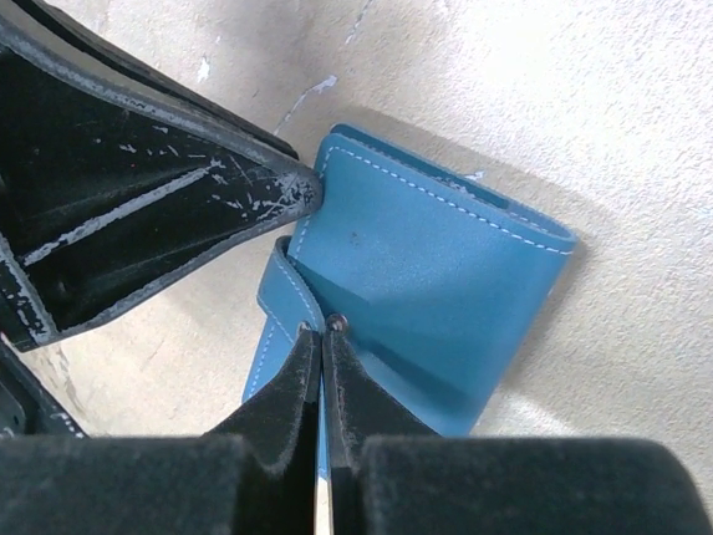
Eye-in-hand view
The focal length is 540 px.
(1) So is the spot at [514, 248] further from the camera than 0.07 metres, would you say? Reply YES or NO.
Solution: YES.
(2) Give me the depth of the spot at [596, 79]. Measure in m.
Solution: Approximately 0.130 metres.
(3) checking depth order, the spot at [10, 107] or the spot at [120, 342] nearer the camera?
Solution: The spot at [10, 107].
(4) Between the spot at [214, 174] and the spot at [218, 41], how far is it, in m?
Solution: Approximately 0.078 metres.
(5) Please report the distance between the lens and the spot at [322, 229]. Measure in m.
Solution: Approximately 0.158 metres.
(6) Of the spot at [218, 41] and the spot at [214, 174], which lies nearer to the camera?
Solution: The spot at [214, 174].
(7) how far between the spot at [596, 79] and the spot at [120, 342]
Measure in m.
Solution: Approximately 0.235 metres.
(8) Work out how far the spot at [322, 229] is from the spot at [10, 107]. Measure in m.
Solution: Approximately 0.083 metres.
